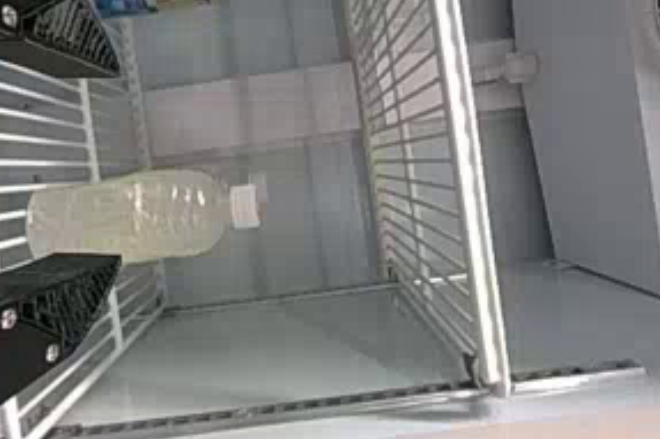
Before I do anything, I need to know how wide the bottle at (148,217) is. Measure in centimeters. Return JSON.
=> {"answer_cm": 6}
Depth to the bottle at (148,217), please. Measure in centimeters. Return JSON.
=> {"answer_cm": 33}
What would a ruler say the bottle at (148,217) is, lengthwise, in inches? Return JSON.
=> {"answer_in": 6}
